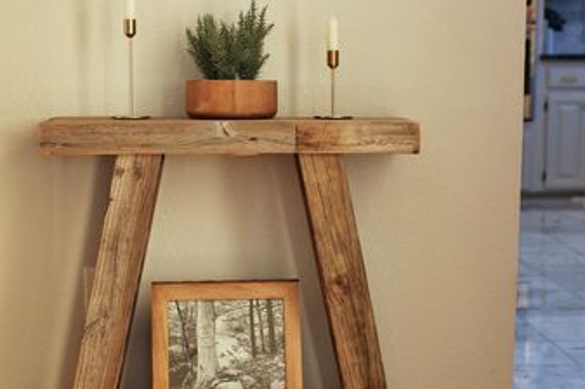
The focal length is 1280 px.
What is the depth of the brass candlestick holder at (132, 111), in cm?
301.6
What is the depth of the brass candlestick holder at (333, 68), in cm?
291.1
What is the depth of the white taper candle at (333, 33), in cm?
288.2
